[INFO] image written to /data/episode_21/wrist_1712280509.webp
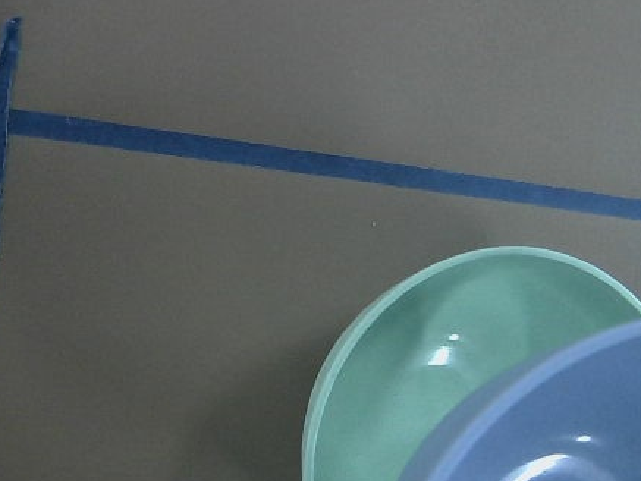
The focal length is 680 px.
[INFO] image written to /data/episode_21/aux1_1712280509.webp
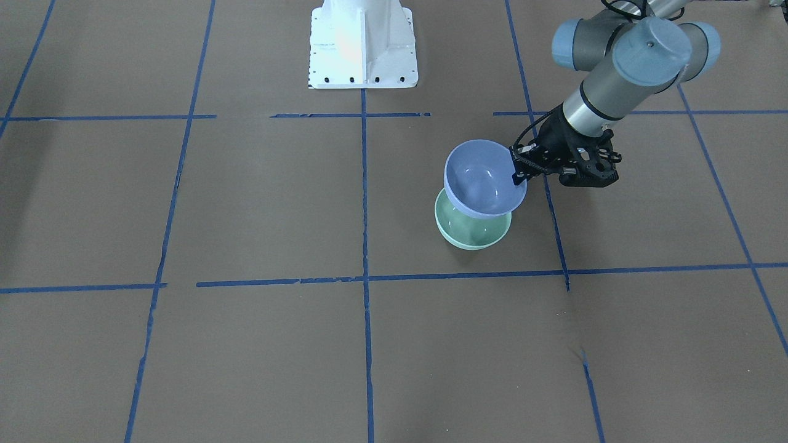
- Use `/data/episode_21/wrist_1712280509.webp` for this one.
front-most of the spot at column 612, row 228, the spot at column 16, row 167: the spot at column 16, row 167
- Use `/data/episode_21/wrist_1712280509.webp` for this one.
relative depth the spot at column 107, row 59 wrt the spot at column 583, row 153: -1.9in
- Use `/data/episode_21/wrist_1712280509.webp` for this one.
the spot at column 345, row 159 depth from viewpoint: 11.3in
